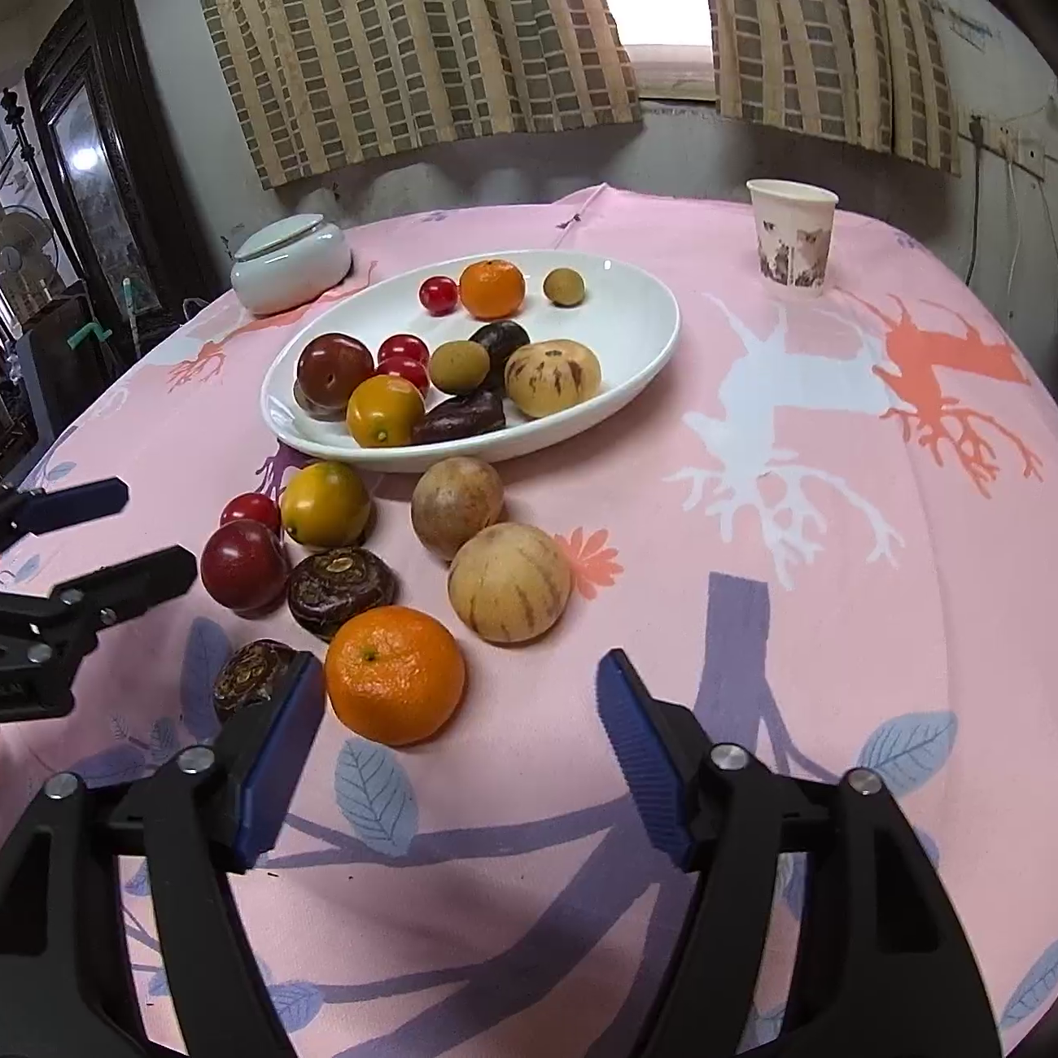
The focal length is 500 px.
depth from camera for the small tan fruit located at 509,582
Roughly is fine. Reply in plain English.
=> The estimated depth of the small tan fruit located at 509,582 from the camera is 6 inches.
